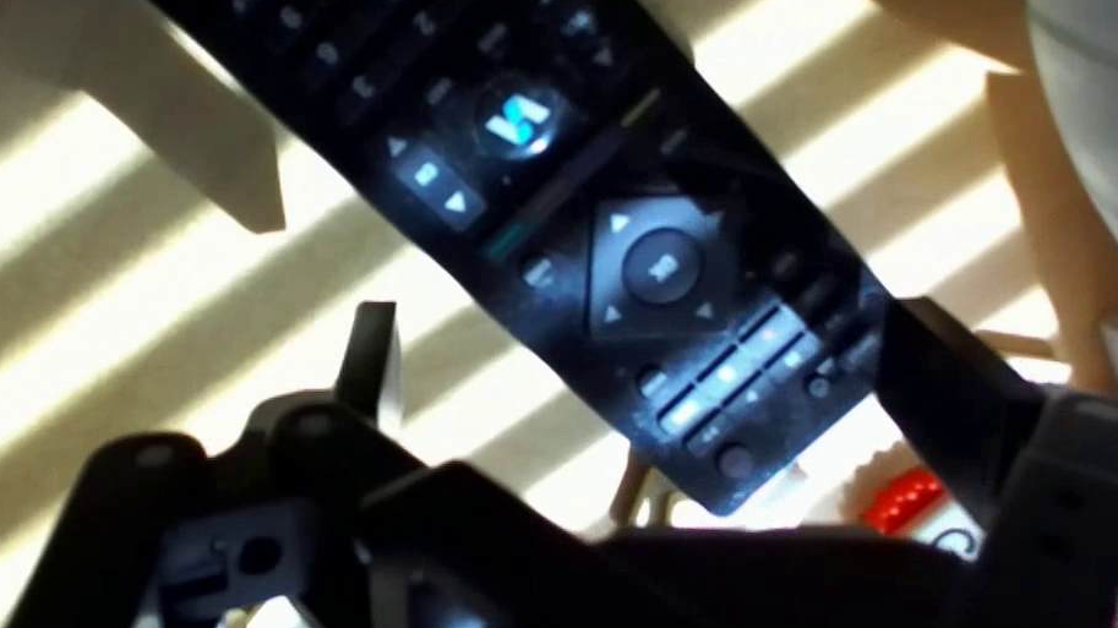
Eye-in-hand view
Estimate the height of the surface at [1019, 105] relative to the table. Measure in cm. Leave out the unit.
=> 0.0
